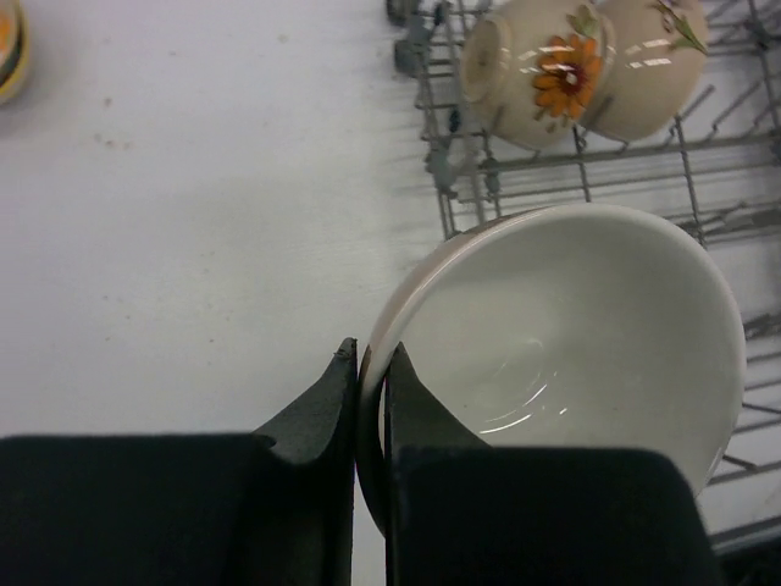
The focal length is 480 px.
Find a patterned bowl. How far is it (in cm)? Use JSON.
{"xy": [535, 64], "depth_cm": 32.4}
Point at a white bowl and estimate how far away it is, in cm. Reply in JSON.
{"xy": [579, 324], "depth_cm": 17.5}
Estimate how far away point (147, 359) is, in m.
0.400
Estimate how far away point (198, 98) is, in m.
0.421
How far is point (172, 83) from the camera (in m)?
0.419
